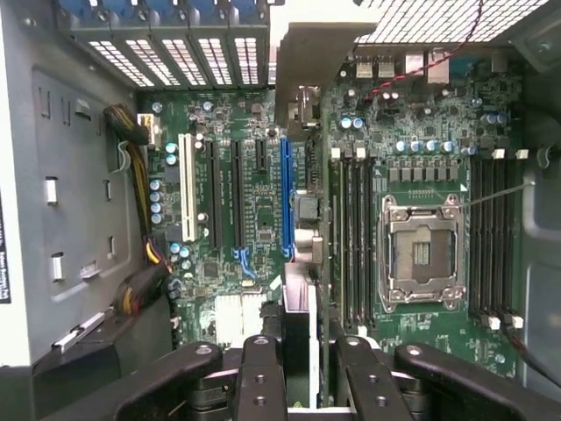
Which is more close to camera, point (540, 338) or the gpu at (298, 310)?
the gpu at (298, 310)
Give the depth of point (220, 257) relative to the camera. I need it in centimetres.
29.2 cm
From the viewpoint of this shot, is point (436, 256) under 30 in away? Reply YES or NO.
YES
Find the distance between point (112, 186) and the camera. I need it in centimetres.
23.8 cm
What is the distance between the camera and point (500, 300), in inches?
11.9 in
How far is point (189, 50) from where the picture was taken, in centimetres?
20.5 cm
